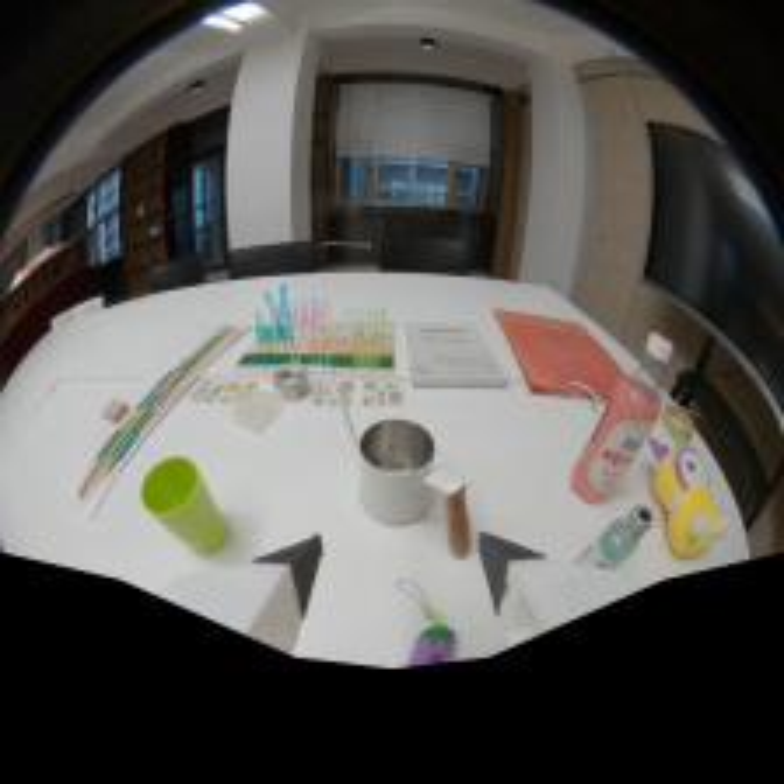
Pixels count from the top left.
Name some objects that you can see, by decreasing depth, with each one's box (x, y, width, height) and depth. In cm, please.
red folder: [494, 308, 129, 91], 59.2 cm
white book: [406, 322, 102, 66], 56.7 cm
sticker sheet: [312, 382, 90, 24], 48.5 cm
sticker sheet: [189, 378, 70, 28], 47.8 cm
small glass jar: [273, 368, 35, 34], 45.1 cm
green plastic cup: [140, 458, 88, 95], 25.9 cm
pink drink bottle: [570, 332, 102, 172], 23.4 cm
small teal bottle: [574, 504, 77, 63], 17.7 cm
purple eggplant keychain: [396, 581, 59, 84], 17.5 cm

